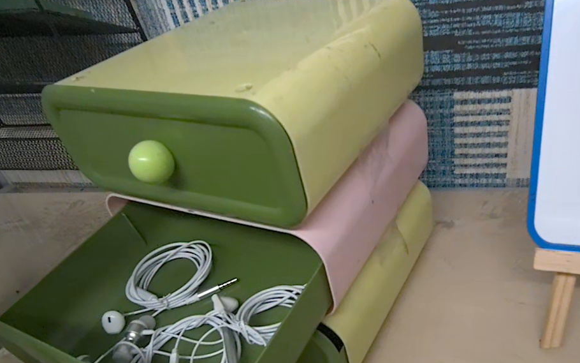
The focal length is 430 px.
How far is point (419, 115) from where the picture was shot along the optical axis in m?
0.378

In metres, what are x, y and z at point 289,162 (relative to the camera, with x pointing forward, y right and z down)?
(0.237, 0.002, -0.008)

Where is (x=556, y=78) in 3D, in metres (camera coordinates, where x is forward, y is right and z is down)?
(0.277, 0.184, -0.068)

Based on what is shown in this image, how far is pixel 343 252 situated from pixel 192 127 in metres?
0.115

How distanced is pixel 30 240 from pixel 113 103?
1.574 ft

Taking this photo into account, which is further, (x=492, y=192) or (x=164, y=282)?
(x=492, y=192)

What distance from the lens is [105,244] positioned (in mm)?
385

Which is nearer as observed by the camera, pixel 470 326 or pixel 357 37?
pixel 357 37

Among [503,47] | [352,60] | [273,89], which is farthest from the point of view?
[503,47]

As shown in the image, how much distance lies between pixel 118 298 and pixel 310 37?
24.2 centimetres

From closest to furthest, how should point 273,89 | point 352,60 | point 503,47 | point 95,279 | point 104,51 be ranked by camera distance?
point 273,89 → point 352,60 → point 95,279 → point 503,47 → point 104,51

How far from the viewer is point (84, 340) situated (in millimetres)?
352

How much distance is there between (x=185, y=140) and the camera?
0.273 m

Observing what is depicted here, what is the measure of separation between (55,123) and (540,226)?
349mm

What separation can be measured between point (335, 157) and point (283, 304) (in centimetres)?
11.1

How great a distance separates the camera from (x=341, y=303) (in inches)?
12.25

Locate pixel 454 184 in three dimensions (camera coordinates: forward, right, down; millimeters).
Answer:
(573, 230, 2)

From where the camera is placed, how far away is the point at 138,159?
285 mm

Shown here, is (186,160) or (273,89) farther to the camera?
(186,160)

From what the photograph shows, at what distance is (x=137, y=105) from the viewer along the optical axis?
0.283 meters

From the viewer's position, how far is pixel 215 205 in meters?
0.291

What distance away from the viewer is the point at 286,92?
0.795 ft

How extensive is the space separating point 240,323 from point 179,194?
0.292 feet
